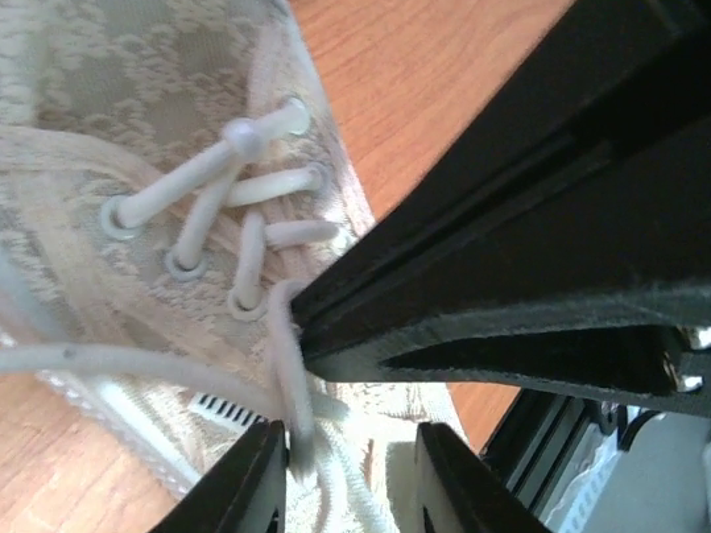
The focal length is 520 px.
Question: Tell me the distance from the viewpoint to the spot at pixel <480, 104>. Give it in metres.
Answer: about 0.252 metres

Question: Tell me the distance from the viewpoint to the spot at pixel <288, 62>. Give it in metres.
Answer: about 0.120 metres

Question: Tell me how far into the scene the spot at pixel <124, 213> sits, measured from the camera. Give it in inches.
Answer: about 4.0 inches

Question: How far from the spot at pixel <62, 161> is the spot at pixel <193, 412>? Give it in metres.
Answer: about 0.057 metres

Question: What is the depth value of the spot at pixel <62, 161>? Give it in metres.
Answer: about 0.093 metres

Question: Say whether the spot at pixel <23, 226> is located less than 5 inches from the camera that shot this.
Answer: yes

